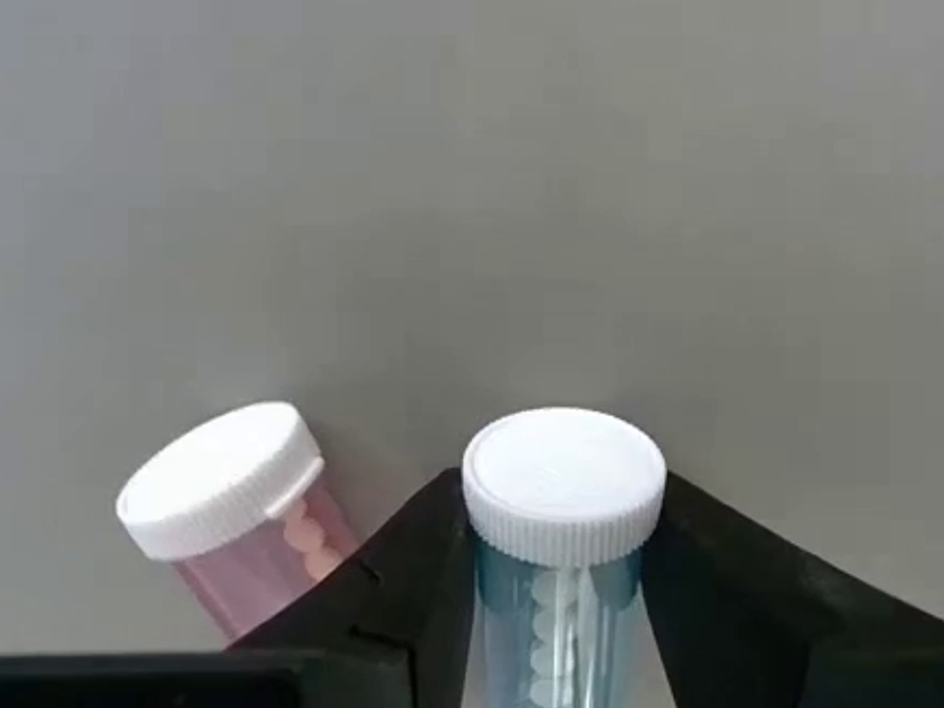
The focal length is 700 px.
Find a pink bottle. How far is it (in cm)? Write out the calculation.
Pixel: (228, 507)
Edges: (174, 563), (321, 459)
Span in the image = sqrt((321 - 174)**2 + (563 - 459)**2) = 180 px
Real span ~ 2.2 cm
Distance from the camera = focal length * real span / span in the image = 700 * 2.2 / 180 = 8.6 cm
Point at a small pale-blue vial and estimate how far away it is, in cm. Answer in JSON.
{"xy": [564, 468], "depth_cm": 9.1}
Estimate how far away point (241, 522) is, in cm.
8.9
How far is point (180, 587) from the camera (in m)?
0.12
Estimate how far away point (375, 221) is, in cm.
8.8
